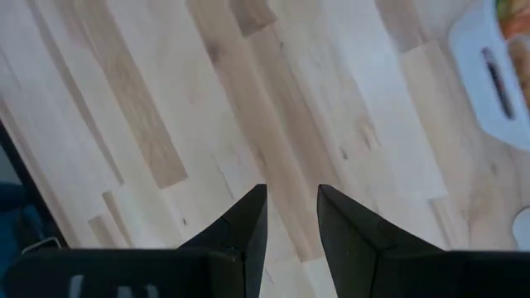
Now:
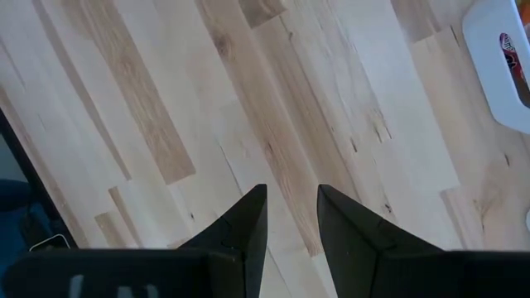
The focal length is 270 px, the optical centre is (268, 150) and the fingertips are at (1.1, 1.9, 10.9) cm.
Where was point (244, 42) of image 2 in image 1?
[236, 51]
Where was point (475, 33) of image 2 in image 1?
[461, 45]
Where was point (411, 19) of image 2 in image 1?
[399, 30]
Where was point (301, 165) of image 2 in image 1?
[292, 173]
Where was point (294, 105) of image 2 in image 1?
[285, 113]
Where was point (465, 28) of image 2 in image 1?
[452, 41]
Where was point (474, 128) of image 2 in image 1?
[462, 138]
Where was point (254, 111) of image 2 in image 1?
[246, 119]
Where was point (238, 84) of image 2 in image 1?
[230, 92]
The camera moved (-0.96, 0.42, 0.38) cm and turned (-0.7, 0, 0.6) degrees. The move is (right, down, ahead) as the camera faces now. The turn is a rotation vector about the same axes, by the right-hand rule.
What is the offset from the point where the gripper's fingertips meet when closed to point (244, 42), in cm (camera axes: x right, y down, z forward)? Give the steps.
Match in image 1: (236, 51)
Lens distortion: small
Corrected for the turn = (236, 51) rotated by (0.7, 0, -0.6) degrees = (235, 48)
Disparity in x = 235 − 244 = -9 px, too small to triangulate
Depth ≈ 28.5 cm
Right of the camera = (x − centre x) × depth ÷ focal length = (244 − 268) × 28.5 ÷ 270 = -2.5 cm
Down from the camera = (y − centre y) × depth ÷ focal length = (42 − 150) × 28.5 ÷ 270 = -11.4 cm
Offset = (right, down, depth) − fingertips = (-2.5, -11.4, 28.5) − (1.1, 1.9, 10.9) = (-3.6, -13.3, 17.6) cm
Between the fingers? no
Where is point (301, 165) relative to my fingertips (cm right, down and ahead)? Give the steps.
Match in image 1: (292, 173)
Lens distortion: small
Corrected for the turn = (292, 173) rotated by (0.7, 0, -0.6) degrees = (292, 169)
Disparity in x = 292 − 301 = -9 px, too small to triangulate
Depth ≈ 29.9 cm
Right of the camera = (x − centre x) × depth ÷ focal length = (301 − 268) × 29.9 ÷ 270 = 3.7 cm
Down from the camera = (y − centre y) × depth ÷ focal length = (165 − 150) × 29.9 ÷ 270 = 1.7 cm
Offset = (right, down, depth) − fingertips = (3.7, 1.7, 29.9) − (1.1, 1.9, 10.9) = (2.6, -0.2, 19.0) cm
Between the fingers? no
